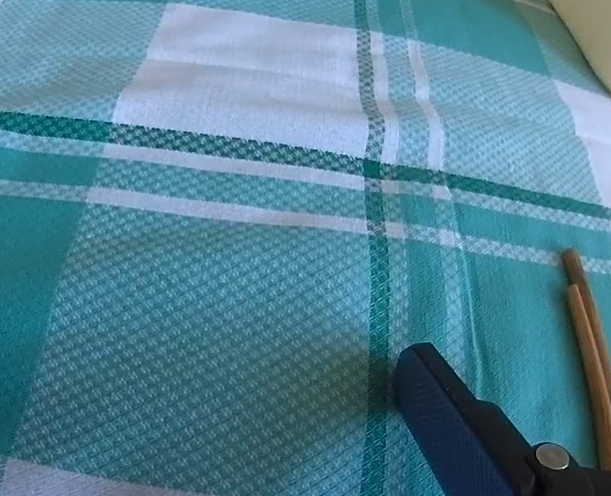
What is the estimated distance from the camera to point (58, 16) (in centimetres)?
16.5

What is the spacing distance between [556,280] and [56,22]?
0.661 ft

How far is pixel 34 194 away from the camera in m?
0.12

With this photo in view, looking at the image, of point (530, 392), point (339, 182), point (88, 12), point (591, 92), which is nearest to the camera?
point (530, 392)

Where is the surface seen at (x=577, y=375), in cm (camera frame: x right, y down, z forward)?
(8.2, 3.8, 13.0)

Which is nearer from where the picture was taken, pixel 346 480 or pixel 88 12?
pixel 346 480

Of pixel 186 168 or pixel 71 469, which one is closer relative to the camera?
pixel 71 469

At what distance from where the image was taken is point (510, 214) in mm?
155

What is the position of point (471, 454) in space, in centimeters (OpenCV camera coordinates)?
(3.2, 3.7, 8.3)

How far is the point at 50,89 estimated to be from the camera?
0.14 meters

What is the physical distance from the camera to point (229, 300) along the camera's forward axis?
121 millimetres

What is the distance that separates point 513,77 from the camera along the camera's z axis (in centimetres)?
19.9

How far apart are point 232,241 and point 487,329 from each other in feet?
0.24

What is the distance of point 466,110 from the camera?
0.18 meters

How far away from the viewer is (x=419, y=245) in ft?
0.46

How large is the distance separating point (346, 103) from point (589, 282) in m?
0.10

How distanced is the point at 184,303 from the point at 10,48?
0.399 ft

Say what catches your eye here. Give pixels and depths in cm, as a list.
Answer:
- chopsticks (592, 367): 12.9 cm
